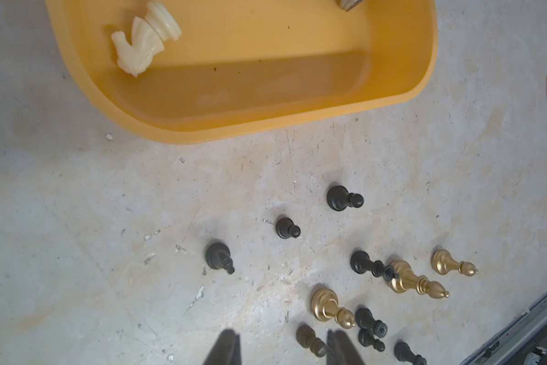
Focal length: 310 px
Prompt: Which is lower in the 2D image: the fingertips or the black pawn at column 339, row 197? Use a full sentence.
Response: The fingertips are lower in the 2D image.

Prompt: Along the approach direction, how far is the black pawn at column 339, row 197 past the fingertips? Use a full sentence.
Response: In the pointing direction, the distance still to close between the jaws and the black pawn at column 339, row 197 is 0.157 meters.

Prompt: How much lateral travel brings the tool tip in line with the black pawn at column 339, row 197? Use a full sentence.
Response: Lining my fingers up with the black pawn at column 339, row 197 takes a sideways move of 0.057 meters to the right.

